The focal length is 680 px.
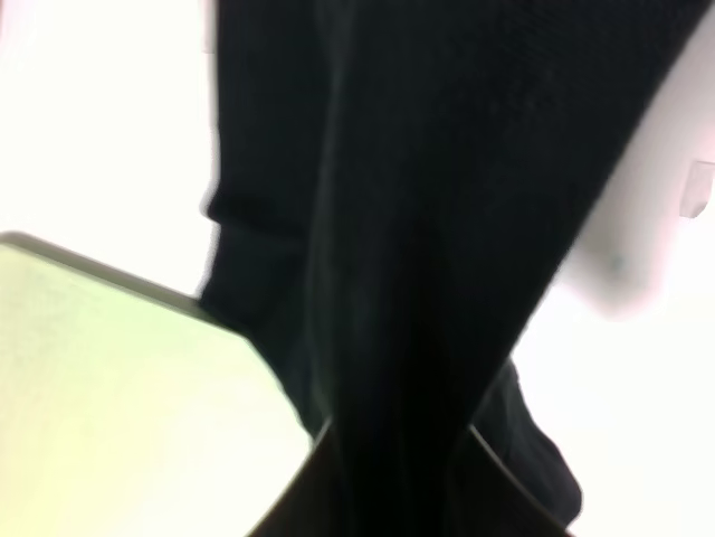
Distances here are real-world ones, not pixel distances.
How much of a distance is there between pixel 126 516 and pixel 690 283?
0.400 m

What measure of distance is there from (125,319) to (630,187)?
12.75 inches

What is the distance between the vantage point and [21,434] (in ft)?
1.634

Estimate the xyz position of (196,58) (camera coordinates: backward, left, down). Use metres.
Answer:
(-0.406, 0.095, -0.122)

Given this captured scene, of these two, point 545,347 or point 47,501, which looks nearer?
point 545,347

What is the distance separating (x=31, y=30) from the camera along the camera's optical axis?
432mm

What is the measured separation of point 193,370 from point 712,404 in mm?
311

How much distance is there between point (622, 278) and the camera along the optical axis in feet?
1.223

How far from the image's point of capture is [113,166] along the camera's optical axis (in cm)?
43.7

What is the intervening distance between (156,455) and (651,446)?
0.317 m

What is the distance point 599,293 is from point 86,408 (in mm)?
349

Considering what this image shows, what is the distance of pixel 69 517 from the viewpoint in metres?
0.501

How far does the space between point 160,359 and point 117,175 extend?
0.407ft

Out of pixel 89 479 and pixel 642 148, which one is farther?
pixel 89 479

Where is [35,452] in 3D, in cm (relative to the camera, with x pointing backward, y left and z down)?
(-49.8, 23.2, 13.6)

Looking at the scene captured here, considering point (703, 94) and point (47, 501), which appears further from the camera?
point (47, 501)

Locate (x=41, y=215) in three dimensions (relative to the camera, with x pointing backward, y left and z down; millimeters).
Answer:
(-458, 210, -33)

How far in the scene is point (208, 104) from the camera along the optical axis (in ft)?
1.333

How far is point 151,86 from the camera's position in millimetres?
419

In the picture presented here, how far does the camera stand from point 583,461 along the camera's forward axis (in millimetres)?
398

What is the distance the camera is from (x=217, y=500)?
466mm
